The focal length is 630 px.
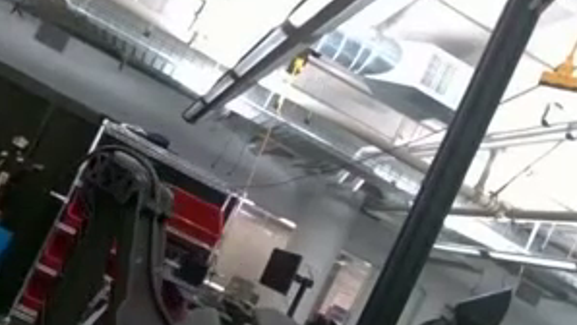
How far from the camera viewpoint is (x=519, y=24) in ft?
2.407

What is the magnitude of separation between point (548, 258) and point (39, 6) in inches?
157.94

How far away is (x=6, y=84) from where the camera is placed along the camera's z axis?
4.047 m

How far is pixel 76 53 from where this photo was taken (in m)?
4.493

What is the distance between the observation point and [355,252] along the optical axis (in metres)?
4.958

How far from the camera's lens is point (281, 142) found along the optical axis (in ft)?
16.113

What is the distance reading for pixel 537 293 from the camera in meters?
4.785

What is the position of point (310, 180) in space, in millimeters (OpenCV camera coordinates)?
(156, 150, 5012)

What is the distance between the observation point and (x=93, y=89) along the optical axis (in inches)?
177.37

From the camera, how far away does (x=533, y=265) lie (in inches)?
186.84

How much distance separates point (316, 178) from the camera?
5021 millimetres

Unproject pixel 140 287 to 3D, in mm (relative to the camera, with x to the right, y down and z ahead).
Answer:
(-145, 122, 594)

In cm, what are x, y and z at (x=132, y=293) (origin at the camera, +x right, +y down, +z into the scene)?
(-15.1, 12.6, 58.7)
